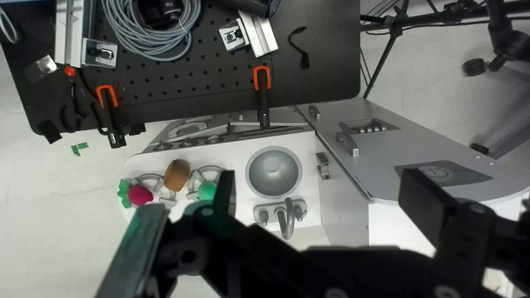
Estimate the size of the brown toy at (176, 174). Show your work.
Physical size: about 8.6 cm
Edge pixels: (170, 189), (183, 160)
Apparent size = sqrt((183 - 170)^2 + (189 - 160)^2) = 32 px
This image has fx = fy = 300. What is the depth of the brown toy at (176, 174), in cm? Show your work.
Depth = focal length * physical size / apparent size = 300 * 8.6 / 32 = 80.6 cm
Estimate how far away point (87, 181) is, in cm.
139.0
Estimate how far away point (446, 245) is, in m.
0.089
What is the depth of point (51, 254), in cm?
149.4
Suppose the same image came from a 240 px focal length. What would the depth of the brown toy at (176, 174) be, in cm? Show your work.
Depth = focal length * physical size / apparent size = 240 * 8.6 / 32 = 64.5 cm
